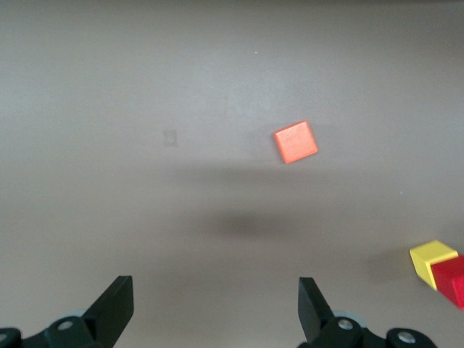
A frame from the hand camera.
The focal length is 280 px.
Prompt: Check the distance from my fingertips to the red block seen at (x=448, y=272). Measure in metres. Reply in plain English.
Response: The red block seen at (x=448, y=272) sits 0.408 metres from the gripper's fingertips.

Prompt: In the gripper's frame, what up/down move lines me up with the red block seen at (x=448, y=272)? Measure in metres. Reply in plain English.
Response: The up/down offset of the red block seen at (x=448, y=272) from the tool axis, in gripper coordinates, is 0.097 metres down.

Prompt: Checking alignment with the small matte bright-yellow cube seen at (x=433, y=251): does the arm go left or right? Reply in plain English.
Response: In this image, the small matte bright-yellow cube seen at (x=433, y=251) sits on the gripper's right.

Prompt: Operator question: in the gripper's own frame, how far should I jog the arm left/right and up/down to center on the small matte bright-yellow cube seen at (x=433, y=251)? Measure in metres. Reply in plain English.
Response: In the gripper's own frame, pointing the fingers straight at the small matte bright-yellow cube seen at (x=433, y=251) calls for a shift of 0.331 metres right and 0.083 metres down.

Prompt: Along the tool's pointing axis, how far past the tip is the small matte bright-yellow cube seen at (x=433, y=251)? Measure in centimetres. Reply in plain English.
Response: The forward distance from the fingertips along the gripper's pointing direction to the small matte bright-yellow cube seen at (x=433, y=251) is 27.8 centimetres.

